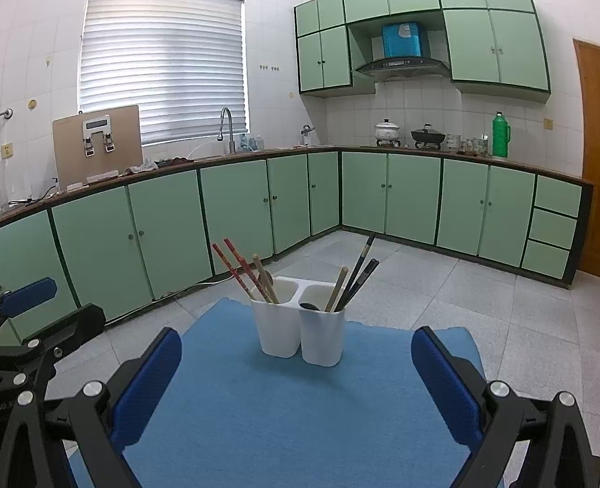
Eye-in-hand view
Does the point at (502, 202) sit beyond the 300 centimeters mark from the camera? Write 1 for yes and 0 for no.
0

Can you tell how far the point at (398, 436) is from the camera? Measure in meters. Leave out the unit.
0.289

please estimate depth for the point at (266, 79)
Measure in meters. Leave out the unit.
2.282

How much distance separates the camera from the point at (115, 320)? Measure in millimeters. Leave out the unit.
1281

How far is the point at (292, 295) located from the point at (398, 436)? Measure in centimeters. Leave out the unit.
27.4

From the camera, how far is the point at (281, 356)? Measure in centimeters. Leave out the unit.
45.5

